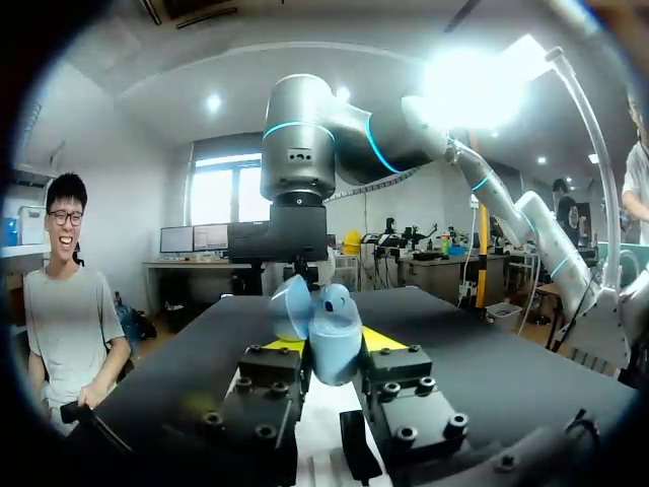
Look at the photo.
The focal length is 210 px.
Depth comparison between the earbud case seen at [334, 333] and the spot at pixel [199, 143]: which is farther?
The spot at pixel [199, 143].

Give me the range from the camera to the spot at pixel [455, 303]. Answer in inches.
Around 59.6 inches.

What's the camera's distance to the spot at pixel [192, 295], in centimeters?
Around 243.3 centimeters.

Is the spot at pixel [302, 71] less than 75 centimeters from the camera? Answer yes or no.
No.

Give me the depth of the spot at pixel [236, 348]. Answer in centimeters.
Around 32.3 centimeters.

